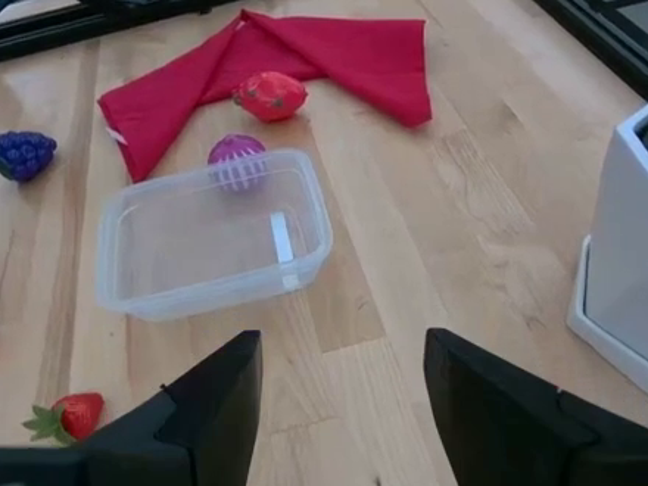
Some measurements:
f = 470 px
Prompt: If the red fruit located at (x=270, y=94) is pushed straight away from the red strawberry located at (x=67, y=421), which way does the red fruit located at (x=270, y=94) slide in the image, right or left?
Response: right

Prompt: A gripper starting at the camera moves straight at a fixed speed. Which of the red strawberry located at (x=67, y=421) or the red fruit located at (x=270, y=94) takes less time to reach?
Response: the red strawberry

Prompt: Of the purple-and-white striped ball or the red strawberry located at (x=67, y=421), which would a right-moving sweep hit last?
Response: the purple-and-white striped ball

